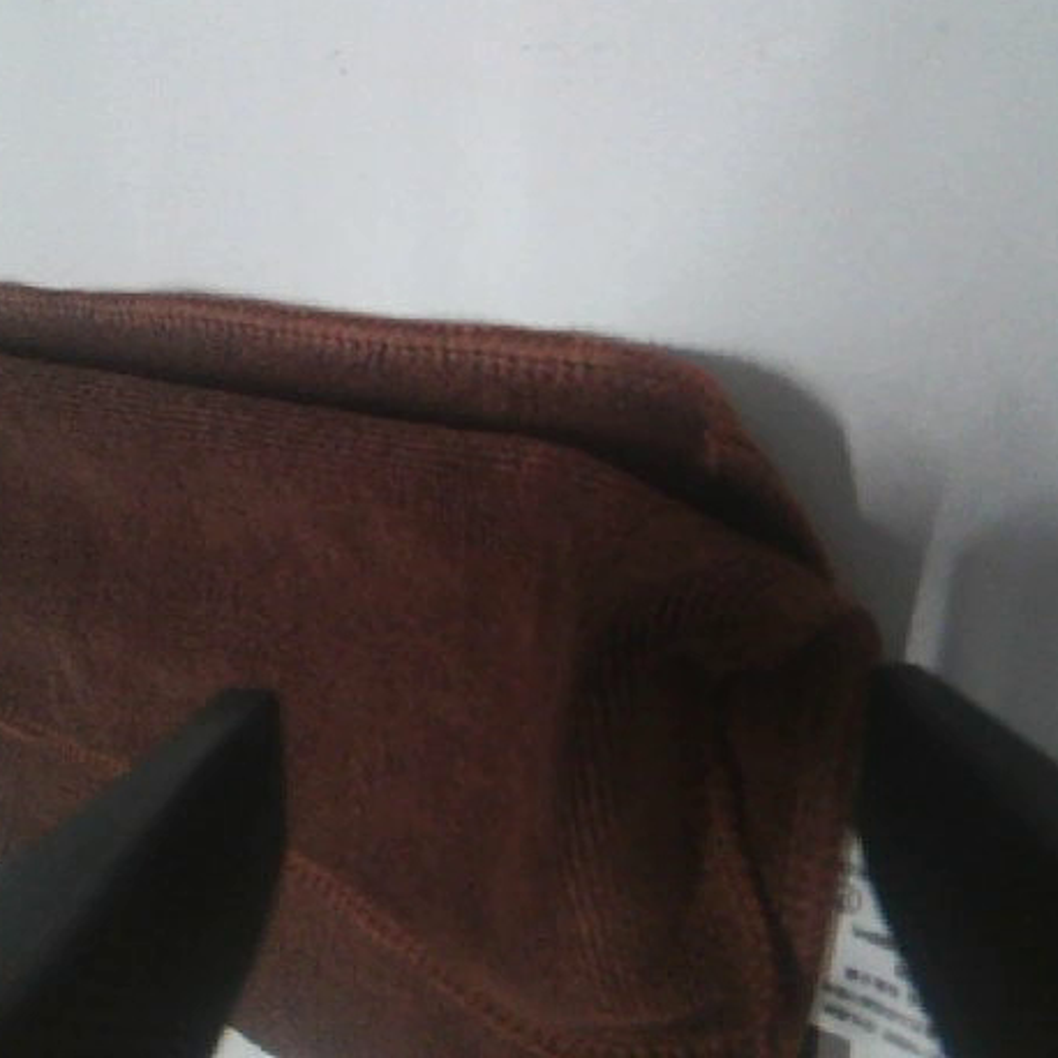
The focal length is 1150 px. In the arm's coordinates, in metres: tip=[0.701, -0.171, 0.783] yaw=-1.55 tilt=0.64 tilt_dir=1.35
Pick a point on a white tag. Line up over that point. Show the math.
White tag: at (869, 966)
Spot straight below the gripper: (624, 719)
Error right in the image ≈ 0.022 m
Error up in the image ≈ -0.036 m
Image right, in the arm's axes = (cos(yaw), sin(yaw)) = (cos(-1.55), sin(-1.55)) = (0.021, -1.000)
Image up, in the arm's axes = (-sin(yaw), cos(yaw)) = (1.000, 0.021)
Move = error right × image right + error up × image up = 0.022 × (0.021, -1.000) + (-0.036) × (1.000, 0.021) = (-0.036, -0.023) m
New position = tip + move = (0.701, -0.171) + (-0.036, -0.023) = (0.665, -0.194) m
Distance to move = √((-0.036)² + (-0.023)²) = 0.043 m
Lined up before moving (within 0.02 m)? 0.043 ≥ 0.02, so no
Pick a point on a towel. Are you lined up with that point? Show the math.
Towel: at (398, 620)
Spot straight below the gripper: (624, 719)
Error right in the image ≈ -0.047 m
Error up in the image ≈ -0.002 m
Image right, in the arm's axes = (cos(yaw), sin(yaw)) = (cos(-1.55), sin(-1.55)) = (0.021, -1.000)
Image up, in the arm's axes = (-sin(yaw), cos(yaw)) = (1.000, 0.021)
Move = error right × image right + error up × image up = -0.047 × (0.021, -1.000) + (-0.002) × (1.000, 0.021) = (-0.003, 0.047) m
New position = tip + move = (0.701, -0.171) + (-0.003, 0.047) = (0.698, -0.124) m
Distance to move = √((-0.003)² + 0.047²) = 0.047 m
Lined up (within 0.02 m)? 0.047 ≥ 0.02, so no
